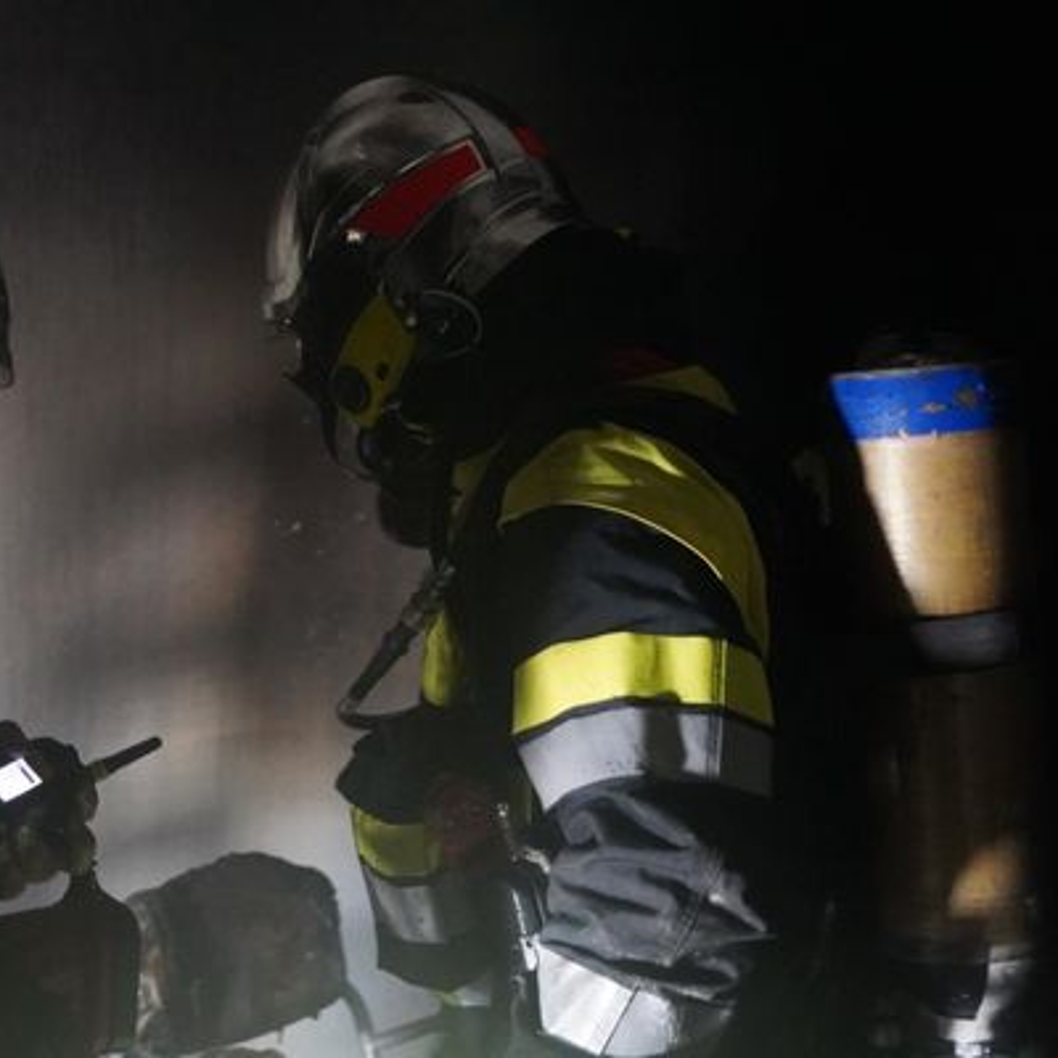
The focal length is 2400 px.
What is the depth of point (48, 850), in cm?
176.2
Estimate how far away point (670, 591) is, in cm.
158.8
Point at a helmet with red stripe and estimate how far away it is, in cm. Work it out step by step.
Position in the image: (398, 247)
Edges: (329, 443), (456, 88)
Span in the image = √((456 − 329)² + (443 − 88)²) = 377 px
Real span ≈ 30.2 cm
Depth = focal length × real span ÷ span in the image = 2400 × 30.2 ÷ 377 = 192.3 cm
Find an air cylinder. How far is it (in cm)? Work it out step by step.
Position in the image: (948, 689)
Edges: (932, 366), (969, 1054)
Span in the image = √((969 − 932)² + (1054 − 366)²) = 689 px
Real span ≈ 49.5 cm
Depth = focal length × real span ÷ span in the image = 2400 × 49.5 ÷ 689 = 172.4 cm
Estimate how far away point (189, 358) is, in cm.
233.1
